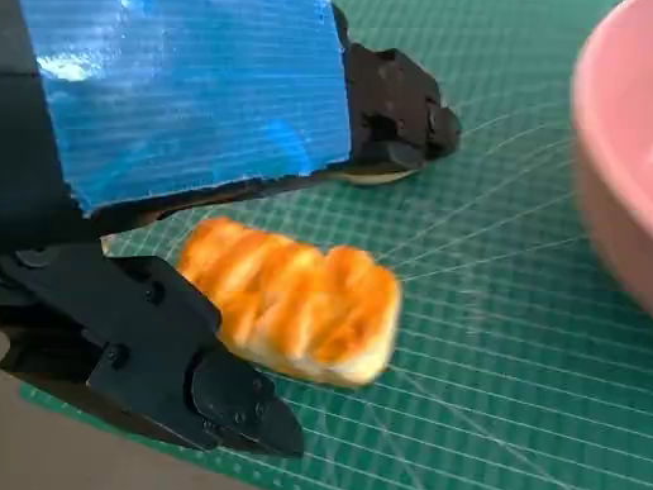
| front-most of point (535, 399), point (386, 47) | point (535, 399) |
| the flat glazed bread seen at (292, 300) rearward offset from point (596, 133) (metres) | 0.043 |
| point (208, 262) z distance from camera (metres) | 0.231 |
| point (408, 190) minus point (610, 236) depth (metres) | 0.100 |
